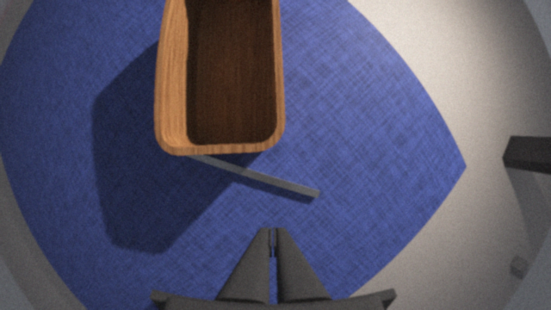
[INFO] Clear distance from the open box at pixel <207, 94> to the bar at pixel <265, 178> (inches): 0.3
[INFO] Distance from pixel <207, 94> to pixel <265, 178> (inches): 4.5
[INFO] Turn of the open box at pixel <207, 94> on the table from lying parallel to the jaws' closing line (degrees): 88
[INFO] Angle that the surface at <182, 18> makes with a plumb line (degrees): 0
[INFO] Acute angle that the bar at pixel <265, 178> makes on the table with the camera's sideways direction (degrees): 18
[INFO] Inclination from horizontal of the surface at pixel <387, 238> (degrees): 0
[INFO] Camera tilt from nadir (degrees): 5
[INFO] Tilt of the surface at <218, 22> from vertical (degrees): 90
